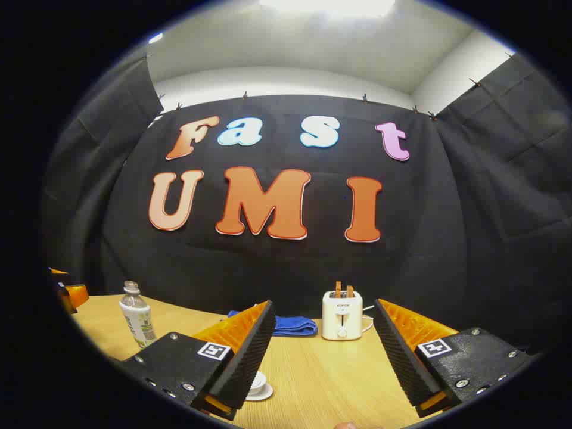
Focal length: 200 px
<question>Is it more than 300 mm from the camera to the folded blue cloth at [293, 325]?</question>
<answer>yes</answer>
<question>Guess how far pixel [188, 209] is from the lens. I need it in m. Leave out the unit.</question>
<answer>0.774</answer>
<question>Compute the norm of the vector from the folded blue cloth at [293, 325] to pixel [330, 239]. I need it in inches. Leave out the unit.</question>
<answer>17.5</answer>
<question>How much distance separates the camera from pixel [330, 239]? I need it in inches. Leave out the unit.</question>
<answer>32.2</answer>
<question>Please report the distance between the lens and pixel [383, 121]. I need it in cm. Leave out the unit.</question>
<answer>103.2</answer>
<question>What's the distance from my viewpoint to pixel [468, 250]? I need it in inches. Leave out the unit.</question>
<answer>22.3</answer>
